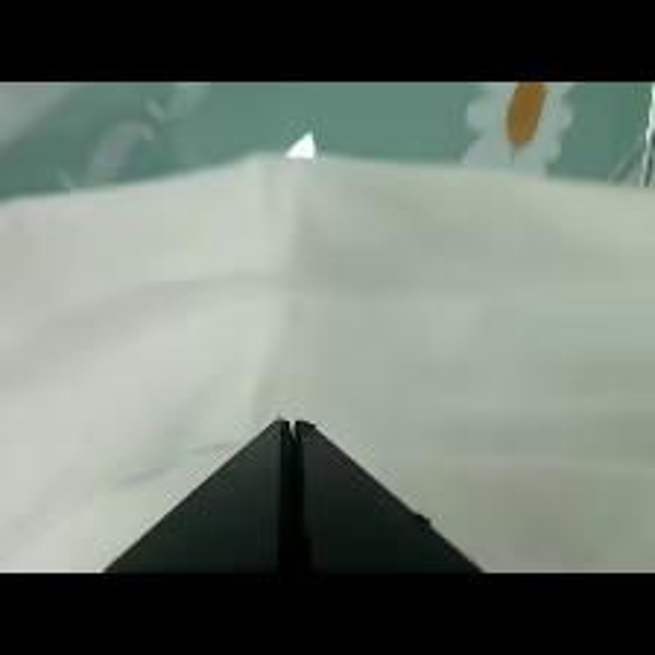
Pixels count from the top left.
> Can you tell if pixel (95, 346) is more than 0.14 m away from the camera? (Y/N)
Y.
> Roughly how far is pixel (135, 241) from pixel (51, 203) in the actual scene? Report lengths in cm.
My estimate is 3 cm.
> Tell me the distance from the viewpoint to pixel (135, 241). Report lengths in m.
Depth: 0.21 m.
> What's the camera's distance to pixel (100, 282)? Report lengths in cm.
Roughly 20 cm from the viewpoint.
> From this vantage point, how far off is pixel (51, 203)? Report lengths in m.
Its depth is about 0.19 m.
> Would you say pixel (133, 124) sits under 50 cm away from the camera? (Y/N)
Y.
